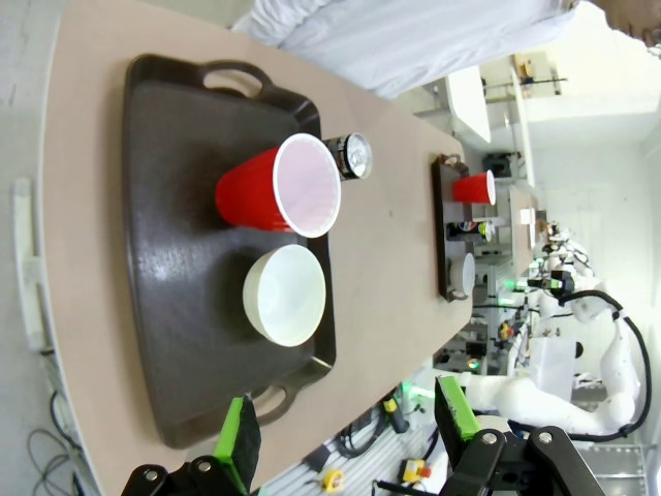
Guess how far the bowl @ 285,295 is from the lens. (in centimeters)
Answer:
43.0cm
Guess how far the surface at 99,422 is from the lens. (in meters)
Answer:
0.292m
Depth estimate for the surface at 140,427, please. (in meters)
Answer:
0.328m
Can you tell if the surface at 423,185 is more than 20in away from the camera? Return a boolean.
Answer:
true
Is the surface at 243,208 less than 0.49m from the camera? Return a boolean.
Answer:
true
